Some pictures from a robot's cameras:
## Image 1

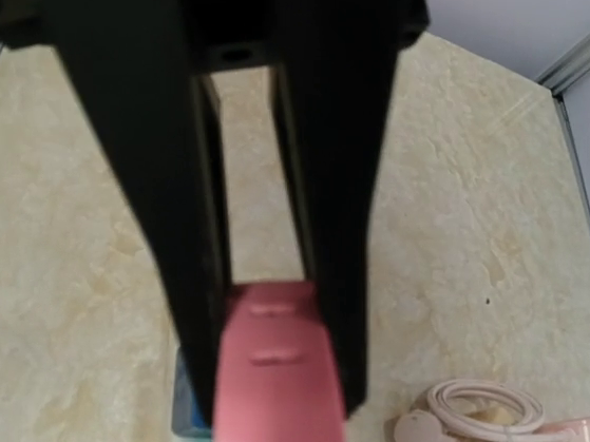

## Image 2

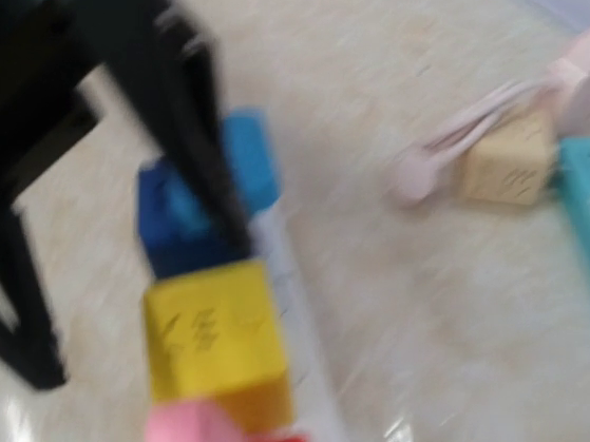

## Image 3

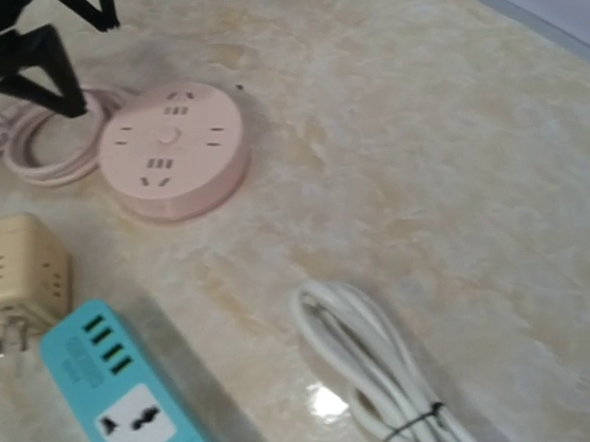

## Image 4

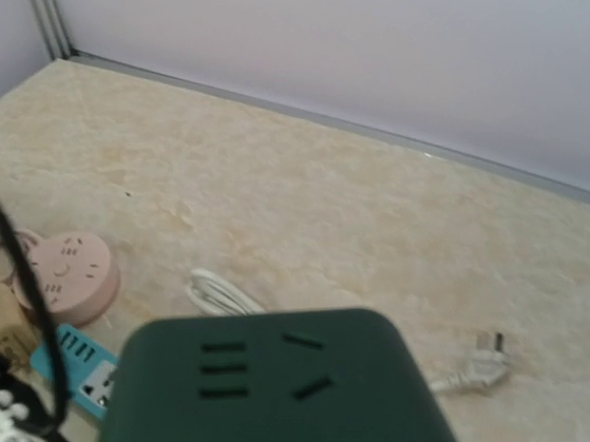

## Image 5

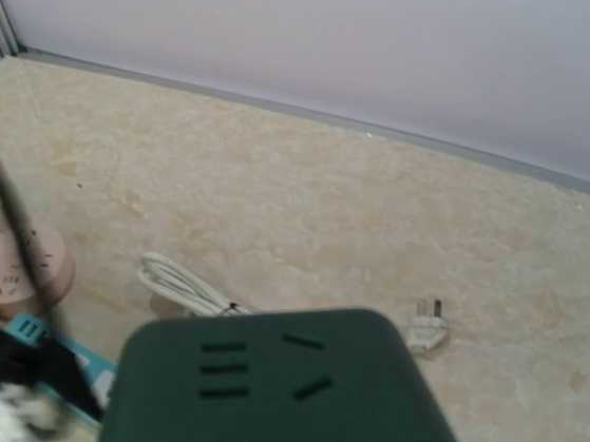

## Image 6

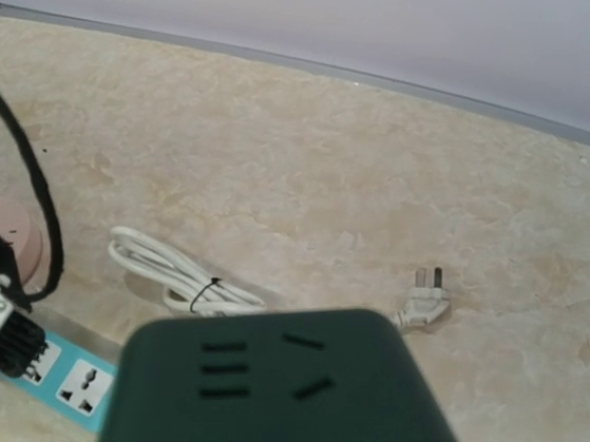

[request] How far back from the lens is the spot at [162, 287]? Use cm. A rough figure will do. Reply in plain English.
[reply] Estimated at 44 cm.
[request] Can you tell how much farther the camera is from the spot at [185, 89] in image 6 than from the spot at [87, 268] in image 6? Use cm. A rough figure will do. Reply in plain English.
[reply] The gap is 14 cm.
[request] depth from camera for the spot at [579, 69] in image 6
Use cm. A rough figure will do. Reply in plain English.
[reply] 50 cm from the camera.
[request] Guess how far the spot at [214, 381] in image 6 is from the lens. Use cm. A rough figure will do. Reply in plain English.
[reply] About 8 cm from the camera.
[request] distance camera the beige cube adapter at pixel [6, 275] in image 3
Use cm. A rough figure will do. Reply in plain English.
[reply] Somewhere near 28 cm.
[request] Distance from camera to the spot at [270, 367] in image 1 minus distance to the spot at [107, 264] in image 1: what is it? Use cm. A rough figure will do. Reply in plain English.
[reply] -31 cm.
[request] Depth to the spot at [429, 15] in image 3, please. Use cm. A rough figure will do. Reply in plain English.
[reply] It's about 43 cm away.
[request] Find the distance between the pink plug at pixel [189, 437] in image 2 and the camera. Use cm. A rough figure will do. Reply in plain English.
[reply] It's 14 cm away.
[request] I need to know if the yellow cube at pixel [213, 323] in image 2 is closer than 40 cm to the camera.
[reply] yes
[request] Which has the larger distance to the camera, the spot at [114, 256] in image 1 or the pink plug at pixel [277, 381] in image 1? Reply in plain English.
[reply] the spot at [114, 256] in image 1
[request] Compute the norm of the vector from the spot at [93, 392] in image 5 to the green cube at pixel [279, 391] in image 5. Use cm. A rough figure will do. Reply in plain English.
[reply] 24 cm
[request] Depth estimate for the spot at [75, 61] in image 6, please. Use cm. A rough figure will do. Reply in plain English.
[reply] The depth is 64 cm.
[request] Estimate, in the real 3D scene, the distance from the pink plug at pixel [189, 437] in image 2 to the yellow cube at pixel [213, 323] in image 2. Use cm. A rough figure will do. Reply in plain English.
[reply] Looks like 9 cm.
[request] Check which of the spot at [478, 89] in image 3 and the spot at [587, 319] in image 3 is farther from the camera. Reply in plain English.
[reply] The spot at [478, 89] in image 3 is more distant.
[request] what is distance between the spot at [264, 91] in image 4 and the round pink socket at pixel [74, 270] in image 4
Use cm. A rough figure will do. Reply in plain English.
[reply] About 38 cm apart.
